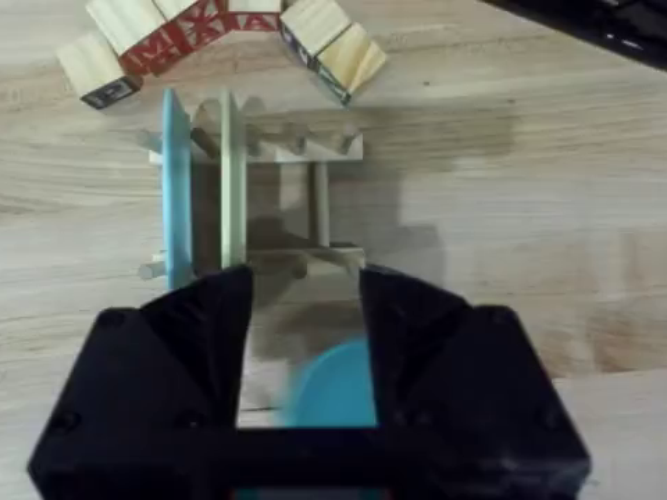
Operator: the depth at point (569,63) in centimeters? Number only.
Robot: 32.3
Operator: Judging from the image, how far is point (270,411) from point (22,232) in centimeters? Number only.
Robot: 19.0
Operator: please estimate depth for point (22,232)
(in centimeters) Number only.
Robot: 30.4
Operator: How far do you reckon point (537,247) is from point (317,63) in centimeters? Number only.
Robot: 17.7
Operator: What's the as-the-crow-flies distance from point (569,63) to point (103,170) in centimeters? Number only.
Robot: 29.5
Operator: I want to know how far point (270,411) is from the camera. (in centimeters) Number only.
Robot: 32.0
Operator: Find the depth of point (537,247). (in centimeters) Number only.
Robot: 32.7
